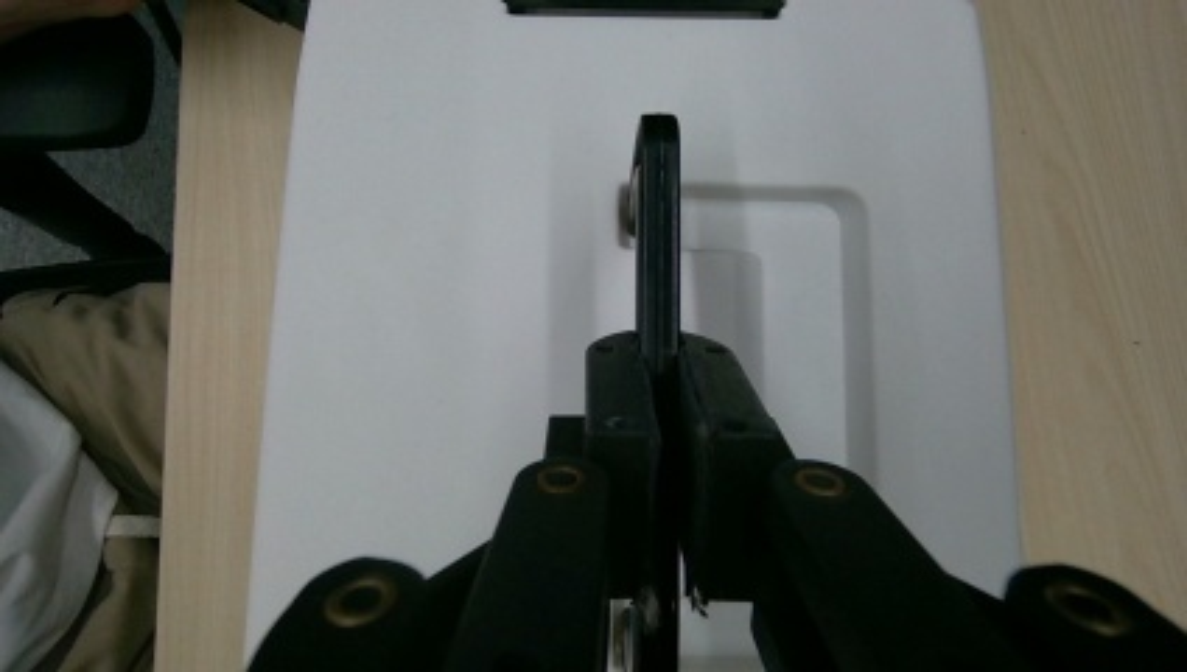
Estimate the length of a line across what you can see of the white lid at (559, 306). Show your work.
True span ≈ 16.2 cm
Opposite edges: (271, 326), (1000, 278)
Span in the image = √((1000 − 271)² + (326 − 278)²) = 731 px
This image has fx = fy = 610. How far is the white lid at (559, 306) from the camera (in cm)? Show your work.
Depth = focal length × true span / span in the image = 610 × 16.2 / 731 = 13.5 cm
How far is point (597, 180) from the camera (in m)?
0.138
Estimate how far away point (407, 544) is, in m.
0.133
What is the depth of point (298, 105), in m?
0.143
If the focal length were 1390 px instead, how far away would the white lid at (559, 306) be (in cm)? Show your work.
Depth = focal length × true span / span in the image = 1390 × 16.2 / 731 = 30.8 cm
